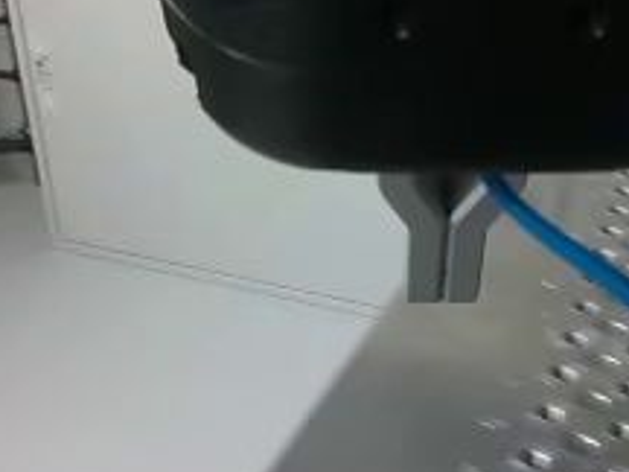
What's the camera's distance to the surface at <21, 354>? 1.41 m
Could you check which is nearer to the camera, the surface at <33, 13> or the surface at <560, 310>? the surface at <560, 310>
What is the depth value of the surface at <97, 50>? 1.46 m
